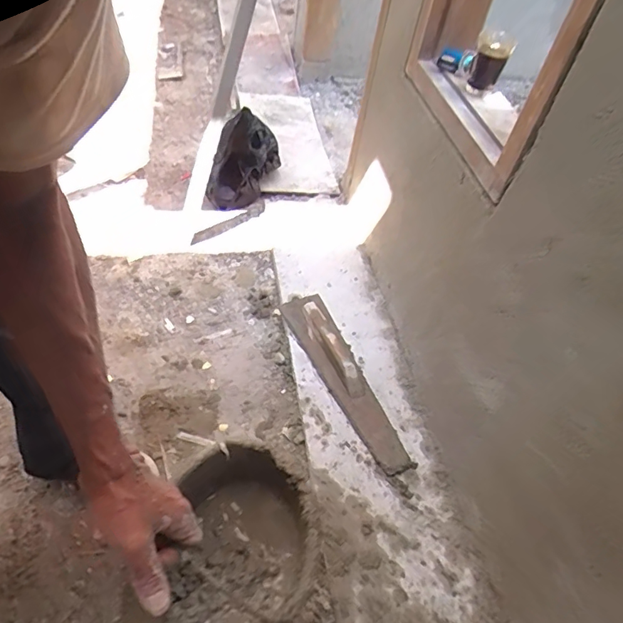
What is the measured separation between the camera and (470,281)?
38.75 inches

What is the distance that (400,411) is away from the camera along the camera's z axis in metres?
1.191

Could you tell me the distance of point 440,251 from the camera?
1.101 metres

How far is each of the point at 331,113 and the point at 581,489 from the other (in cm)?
192.1

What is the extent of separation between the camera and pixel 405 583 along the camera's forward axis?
96.1cm

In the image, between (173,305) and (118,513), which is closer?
(118,513)

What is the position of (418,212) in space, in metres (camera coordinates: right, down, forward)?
(0.260, -0.241, 1.187)

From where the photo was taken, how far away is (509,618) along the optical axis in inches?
35.55

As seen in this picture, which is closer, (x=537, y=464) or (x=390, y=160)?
(x=537, y=464)

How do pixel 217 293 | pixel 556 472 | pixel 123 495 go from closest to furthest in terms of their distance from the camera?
pixel 123 495
pixel 556 472
pixel 217 293

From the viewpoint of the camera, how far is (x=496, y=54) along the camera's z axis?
913 millimetres

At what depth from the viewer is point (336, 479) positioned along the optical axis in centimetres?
106.9

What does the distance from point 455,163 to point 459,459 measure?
627 millimetres

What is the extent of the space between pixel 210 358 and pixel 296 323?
243 mm

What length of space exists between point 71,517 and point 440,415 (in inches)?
32.02

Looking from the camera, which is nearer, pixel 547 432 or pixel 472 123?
pixel 547 432

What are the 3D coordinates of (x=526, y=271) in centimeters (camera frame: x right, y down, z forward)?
(35.6, -6.7, 80.5)

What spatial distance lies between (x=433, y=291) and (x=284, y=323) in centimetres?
40.7

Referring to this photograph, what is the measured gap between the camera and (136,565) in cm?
42.9

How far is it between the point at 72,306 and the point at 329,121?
192.5 cm

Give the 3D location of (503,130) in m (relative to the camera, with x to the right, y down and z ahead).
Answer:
(0.341, -0.322, 0.865)

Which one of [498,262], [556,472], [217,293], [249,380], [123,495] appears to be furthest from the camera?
[217,293]

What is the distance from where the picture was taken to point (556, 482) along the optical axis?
0.775 m
